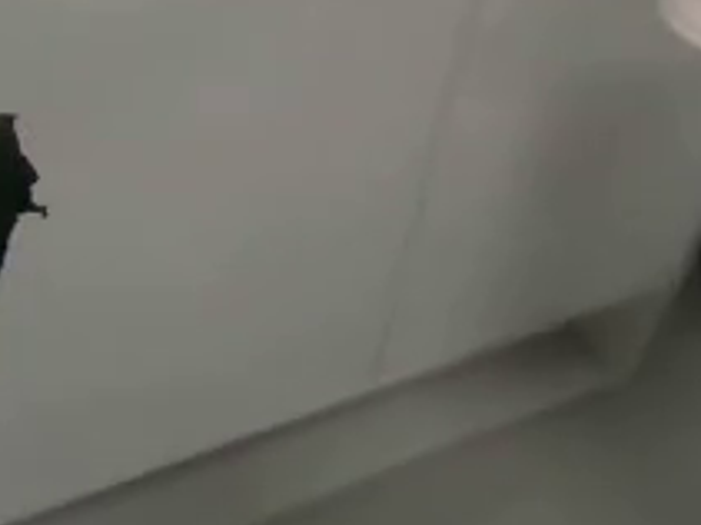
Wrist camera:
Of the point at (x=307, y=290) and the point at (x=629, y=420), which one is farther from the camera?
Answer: The point at (x=629, y=420)
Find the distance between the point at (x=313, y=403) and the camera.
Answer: 28 inches
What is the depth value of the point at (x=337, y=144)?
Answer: 20 inches
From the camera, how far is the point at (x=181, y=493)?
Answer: 31 inches
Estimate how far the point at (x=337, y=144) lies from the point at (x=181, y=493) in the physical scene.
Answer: 15 inches
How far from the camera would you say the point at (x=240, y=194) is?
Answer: 20 inches
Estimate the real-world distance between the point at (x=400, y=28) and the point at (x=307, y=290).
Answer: 7 inches
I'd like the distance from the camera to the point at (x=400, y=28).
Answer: 19 inches
